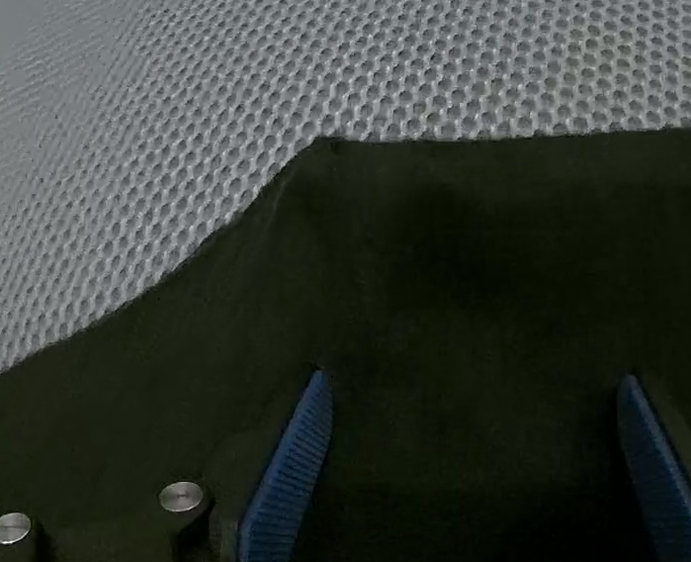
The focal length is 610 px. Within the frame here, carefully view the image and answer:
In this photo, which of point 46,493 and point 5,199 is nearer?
point 46,493

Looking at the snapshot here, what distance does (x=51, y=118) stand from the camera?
0.20 metres

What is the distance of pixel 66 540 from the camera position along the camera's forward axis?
0.259 feet

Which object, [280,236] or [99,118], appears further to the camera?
[99,118]

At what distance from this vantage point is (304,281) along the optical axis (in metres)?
0.14

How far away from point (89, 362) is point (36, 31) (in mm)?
159

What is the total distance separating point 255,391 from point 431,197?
63mm

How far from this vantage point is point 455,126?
0.510 ft

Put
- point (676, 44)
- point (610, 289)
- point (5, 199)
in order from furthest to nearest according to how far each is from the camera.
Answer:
point (5, 199) > point (676, 44) > point (610, 289)

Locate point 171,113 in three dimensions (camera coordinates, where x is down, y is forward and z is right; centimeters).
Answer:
(-5.1, 18.2, -5.7)

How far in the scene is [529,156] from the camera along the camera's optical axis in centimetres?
14.5

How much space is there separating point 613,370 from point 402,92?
0.311 feet

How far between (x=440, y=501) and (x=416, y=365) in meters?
0.03

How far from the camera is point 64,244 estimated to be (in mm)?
171

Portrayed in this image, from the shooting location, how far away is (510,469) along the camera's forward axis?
11.8 cm

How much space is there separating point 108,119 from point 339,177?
9.0 cm

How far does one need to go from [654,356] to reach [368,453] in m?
0.07

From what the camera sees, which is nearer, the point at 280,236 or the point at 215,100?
the point at 280,236

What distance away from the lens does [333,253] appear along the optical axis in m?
0.15

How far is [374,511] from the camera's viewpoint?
0.405 feet

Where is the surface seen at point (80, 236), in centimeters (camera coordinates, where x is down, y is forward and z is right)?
(-1.1, 17.1, -8.1)

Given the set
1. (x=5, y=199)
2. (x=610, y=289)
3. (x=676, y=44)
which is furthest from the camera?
(x=5, y=199)

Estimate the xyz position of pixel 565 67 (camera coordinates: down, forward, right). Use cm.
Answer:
(-6.0, 15.6, 6.1)
